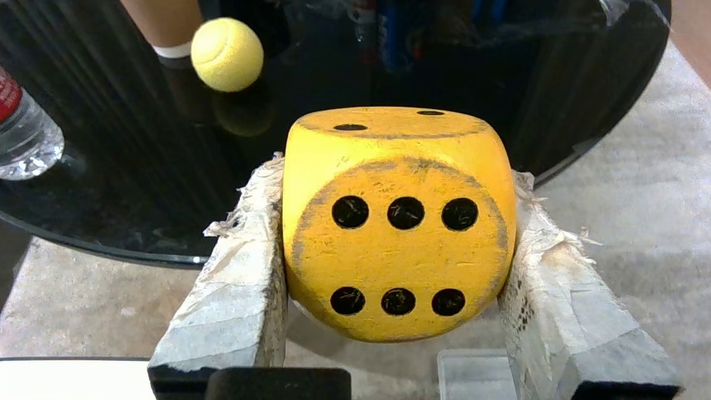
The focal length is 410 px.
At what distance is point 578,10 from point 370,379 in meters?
0.583

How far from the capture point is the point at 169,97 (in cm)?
40.7

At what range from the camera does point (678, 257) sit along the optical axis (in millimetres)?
747

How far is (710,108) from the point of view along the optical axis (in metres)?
0.941

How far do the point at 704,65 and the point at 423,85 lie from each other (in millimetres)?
1037

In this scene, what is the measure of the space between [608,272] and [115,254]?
770 millimetres

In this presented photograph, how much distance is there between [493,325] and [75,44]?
71.5 centimetres

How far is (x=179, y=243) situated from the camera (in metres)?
0.316

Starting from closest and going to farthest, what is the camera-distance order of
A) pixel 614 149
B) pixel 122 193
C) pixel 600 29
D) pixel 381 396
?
1. pixel 122 193
2. pixel 600 29
3. pixel 381 396
4. pixel 614 149

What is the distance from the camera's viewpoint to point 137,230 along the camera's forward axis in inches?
12.73

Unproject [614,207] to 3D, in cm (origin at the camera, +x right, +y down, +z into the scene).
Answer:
(50.8, 1.6, 80.9)

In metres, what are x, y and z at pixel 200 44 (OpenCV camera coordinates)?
(-0.138, -0.138, 0.362)

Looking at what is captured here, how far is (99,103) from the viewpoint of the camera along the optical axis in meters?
0.407

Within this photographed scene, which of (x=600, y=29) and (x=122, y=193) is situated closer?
(x=122, y=193)

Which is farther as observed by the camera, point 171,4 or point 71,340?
point 71,340

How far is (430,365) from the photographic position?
666mm

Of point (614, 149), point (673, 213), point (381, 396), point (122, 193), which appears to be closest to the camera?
point (122, 193)

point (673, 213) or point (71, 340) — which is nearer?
point (71, 340)

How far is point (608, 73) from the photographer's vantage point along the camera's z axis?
402 mm

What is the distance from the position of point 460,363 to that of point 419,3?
0.535m

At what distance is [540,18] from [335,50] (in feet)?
0.755

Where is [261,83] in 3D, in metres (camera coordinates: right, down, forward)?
(-0.095, -0.117, 0.413)

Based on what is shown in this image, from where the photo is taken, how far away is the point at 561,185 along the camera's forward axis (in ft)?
2.774
